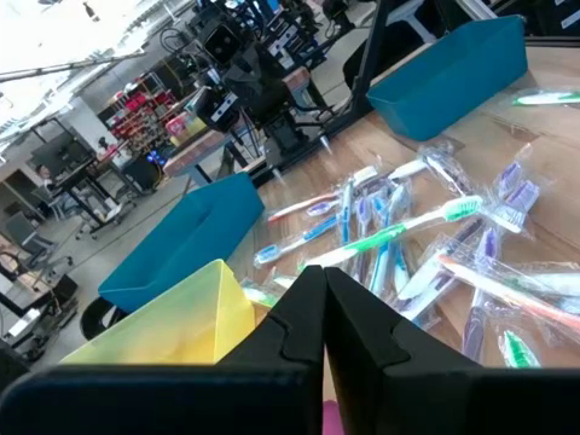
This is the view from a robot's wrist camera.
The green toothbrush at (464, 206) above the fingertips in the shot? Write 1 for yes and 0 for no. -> 1
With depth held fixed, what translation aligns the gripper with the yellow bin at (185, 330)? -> 0.144 meters left, then 0.234 meters down
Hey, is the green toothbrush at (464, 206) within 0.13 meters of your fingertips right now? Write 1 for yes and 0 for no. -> 0
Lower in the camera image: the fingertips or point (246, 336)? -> Point (246, 336)
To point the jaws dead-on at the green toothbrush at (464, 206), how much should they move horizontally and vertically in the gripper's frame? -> 0.137 meters right, then 0.048 meters down
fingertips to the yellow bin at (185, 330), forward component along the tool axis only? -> Approximately 0.307 meters
